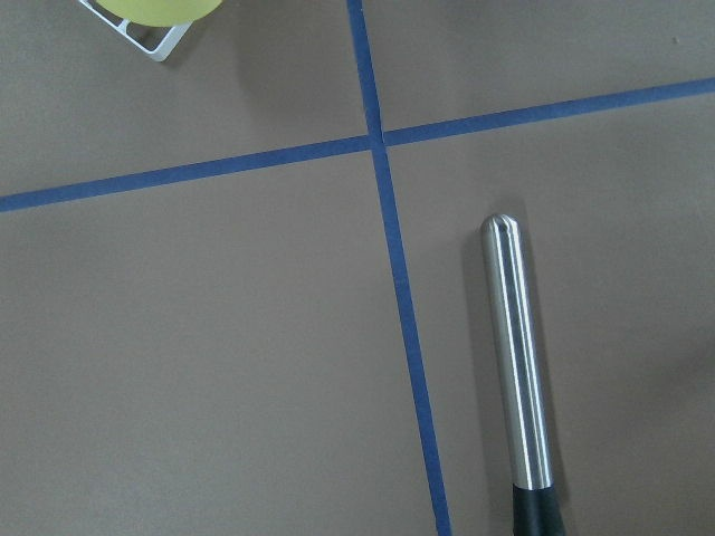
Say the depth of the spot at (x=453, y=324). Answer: Approx. 0.343 meters.
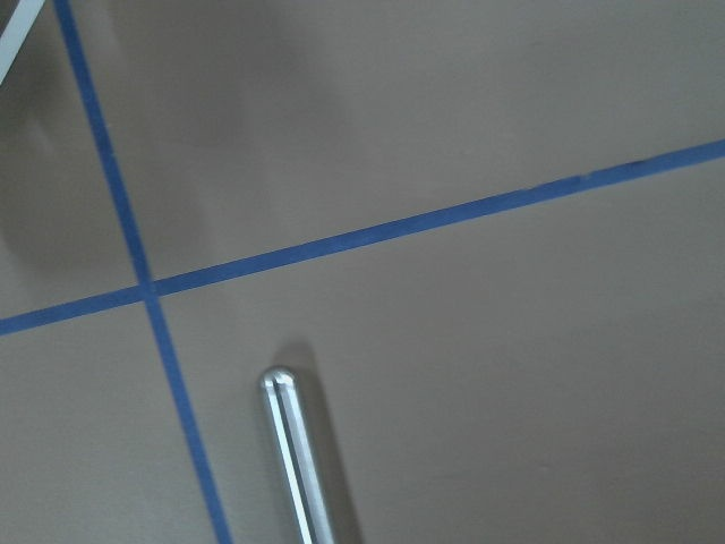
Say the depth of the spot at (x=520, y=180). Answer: Approx. 0.299 meters.
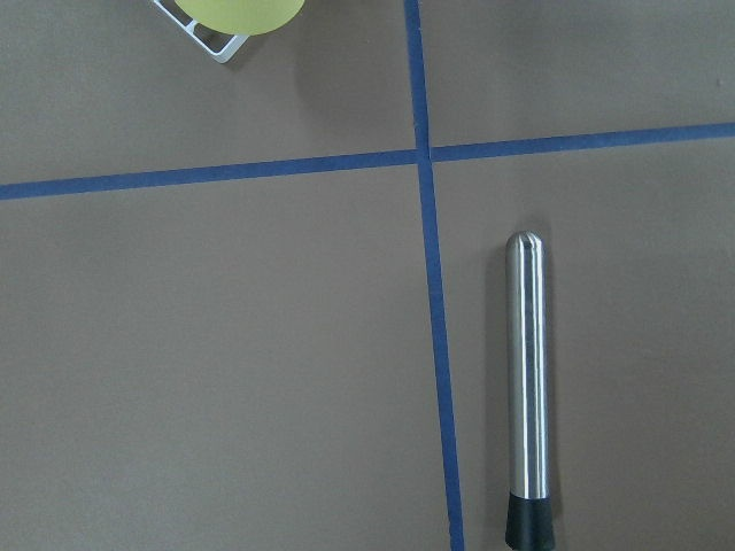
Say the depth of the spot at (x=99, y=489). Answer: Approx. 0.363 meters.
